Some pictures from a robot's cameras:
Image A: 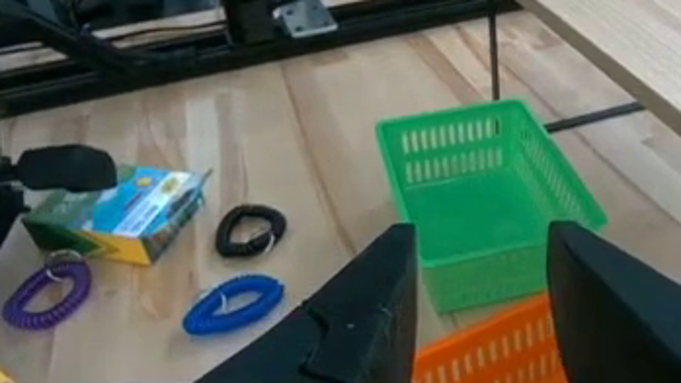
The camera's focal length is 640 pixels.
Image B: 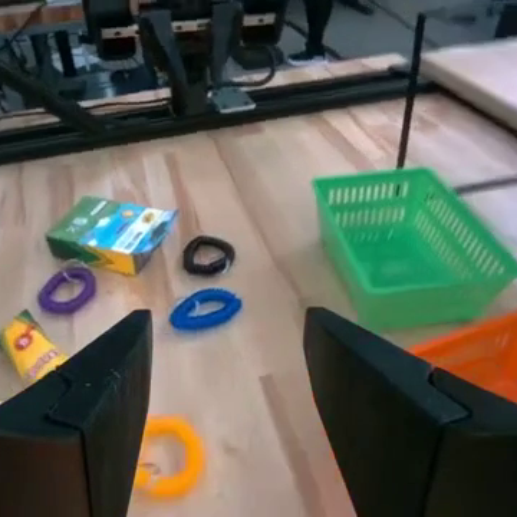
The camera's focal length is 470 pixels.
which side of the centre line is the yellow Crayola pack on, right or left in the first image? left
